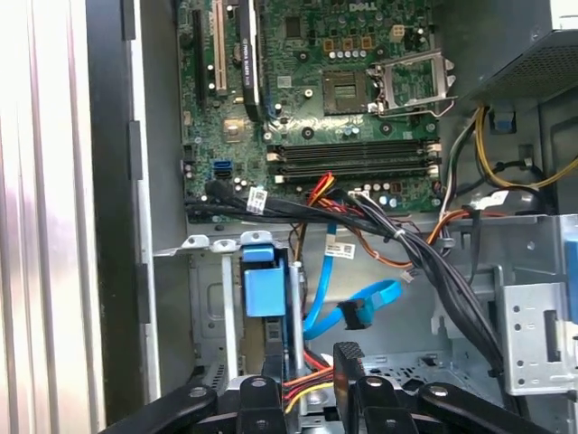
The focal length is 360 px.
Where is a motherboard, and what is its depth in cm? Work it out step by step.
Location: (293, 85)
Endpoints: (181, 106), (424, 106)
Size in pixels = 424 - 181 = 243 px
Physical size ~ 22.8 cm
Distance = focal length * physical size / size in pixels = 360 * 22.8 / 243 = 33.8 cm
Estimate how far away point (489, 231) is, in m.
0.263
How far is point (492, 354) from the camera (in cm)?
22.4
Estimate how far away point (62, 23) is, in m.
0.364
